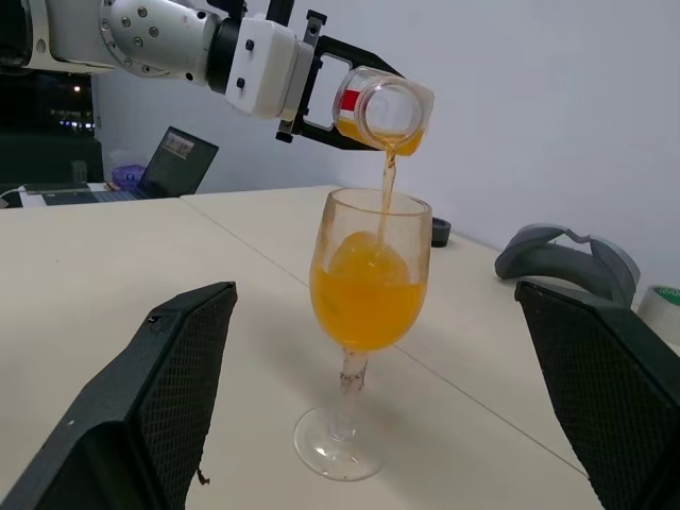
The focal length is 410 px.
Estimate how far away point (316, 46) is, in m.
0.255
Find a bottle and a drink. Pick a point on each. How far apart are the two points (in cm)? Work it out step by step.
Bottle: pixel (380, 108), depth ≈ 23.3 cm
Drink: pixel (367, 302), depth ≈ 21.1 cm
Difference across the image ≈ 10.7 cm
Depth difference = 23.3 - 21.1 = 2.2 cm
Distance = sqrt(difference across the image^2 + depth difference^2) = sqrt(10.7^2 + 2.2^2) = 10.9 cm
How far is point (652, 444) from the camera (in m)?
0.061
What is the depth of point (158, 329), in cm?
7.1
